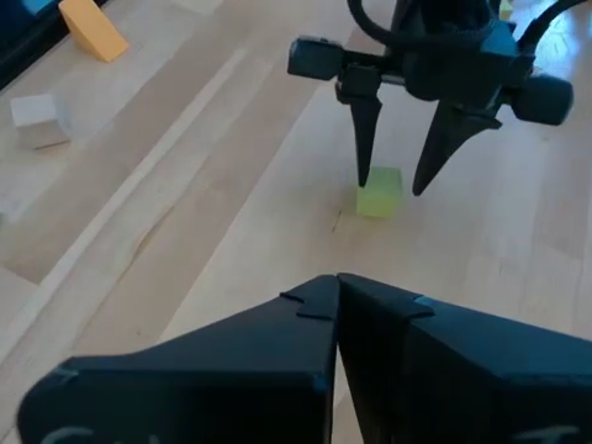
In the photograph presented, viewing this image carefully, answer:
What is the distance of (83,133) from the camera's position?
347mm

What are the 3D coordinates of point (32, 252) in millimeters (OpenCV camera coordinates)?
(-196, 22, 294)

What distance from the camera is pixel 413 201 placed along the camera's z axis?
35.7 centimetres

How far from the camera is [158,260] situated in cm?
30.3

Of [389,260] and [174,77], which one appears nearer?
[389,260]

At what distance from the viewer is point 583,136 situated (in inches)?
16.62

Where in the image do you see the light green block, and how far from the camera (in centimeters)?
(380, 195), 33.2 centimeters

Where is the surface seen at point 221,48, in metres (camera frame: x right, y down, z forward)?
(-0.077, -0.180, 0.414)

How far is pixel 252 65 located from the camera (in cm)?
40.7

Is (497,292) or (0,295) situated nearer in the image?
(0,295)

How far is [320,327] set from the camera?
61 mm

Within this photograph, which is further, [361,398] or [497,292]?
[497,292]

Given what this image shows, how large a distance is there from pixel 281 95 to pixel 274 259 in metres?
0.173

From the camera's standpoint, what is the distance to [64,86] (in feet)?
1.207

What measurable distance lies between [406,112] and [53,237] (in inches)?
13.20

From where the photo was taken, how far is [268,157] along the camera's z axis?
1.175 feet

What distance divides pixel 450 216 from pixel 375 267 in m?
0.089

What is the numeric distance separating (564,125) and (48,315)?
0.513 meters
